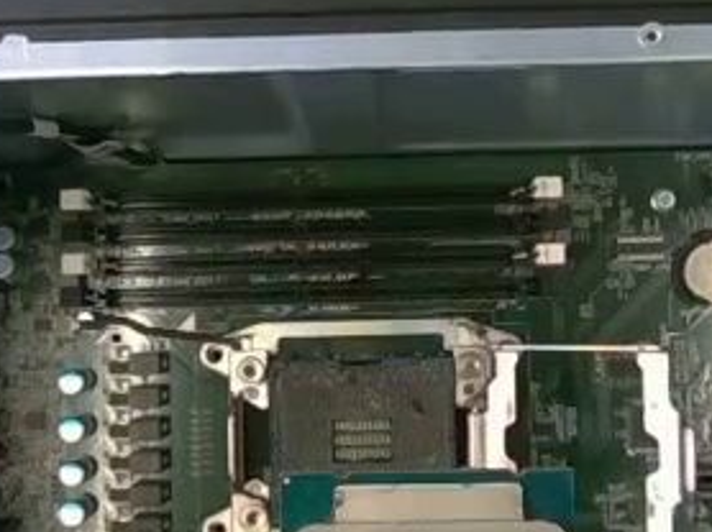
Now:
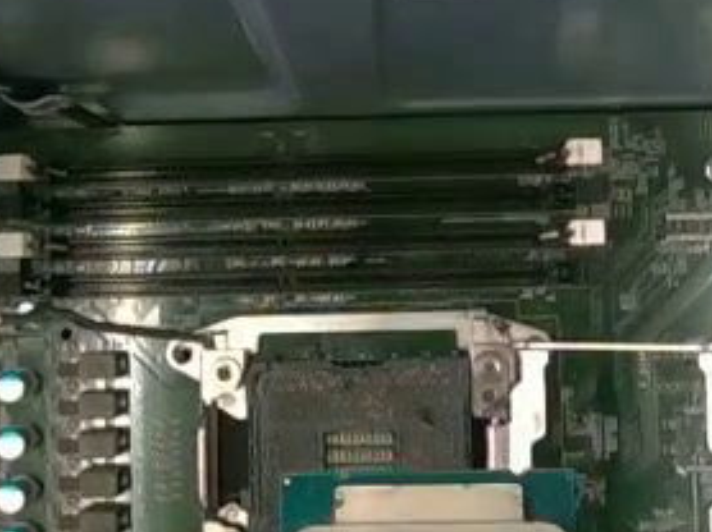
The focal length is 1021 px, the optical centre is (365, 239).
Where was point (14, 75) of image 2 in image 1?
[78, 125]
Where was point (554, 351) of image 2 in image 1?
[523, 352]
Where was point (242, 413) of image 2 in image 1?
[264, 403]
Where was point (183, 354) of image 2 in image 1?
[214, 354]
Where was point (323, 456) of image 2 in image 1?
[332, 440]
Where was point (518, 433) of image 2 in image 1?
[493, 420]
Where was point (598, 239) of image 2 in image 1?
[560, 259]
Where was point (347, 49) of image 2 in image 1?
[353, 110]
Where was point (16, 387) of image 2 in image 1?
[76, 382]
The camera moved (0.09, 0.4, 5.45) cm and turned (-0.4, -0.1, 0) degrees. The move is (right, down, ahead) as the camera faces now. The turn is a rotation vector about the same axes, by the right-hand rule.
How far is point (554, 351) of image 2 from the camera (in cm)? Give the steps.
Match in image 1: (523, 352)
Lens distortion: small
Without the rotation = (523, 352) rotated by (0.4, 0.1, 0) degrees = (525, 345)
Shift in x = 525 - 554 = -29 px
Pixels from centre = 525 - 365 = 160 px
Depth = (focal length * move right - pixels from centre * move ahead) / shift = (1021 * 0.09 - 160 * 5.45) / (-29) = (91.89 - 872) / (-29) = -780.11 / (-29) = 26.9 cm
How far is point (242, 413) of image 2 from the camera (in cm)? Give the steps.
Match in image 1: (264, 403)
Lens distortion: small
Without the rotation = (264, 403) rotated by (0.4, 0.1, 0) degrees = (266, 396)
Shift in x = 266 - 242 = 24 px
Pixels from centre = 266 - 365 = -99 px
Depth = (focal length * move right - pixels from centre * move ahead) / shift = (1021 * 0.09 - (-99) * 5.45) / 24 = (91.89 - (-539.55)) / 24 = 631.44 / 24 = 26.3 cm
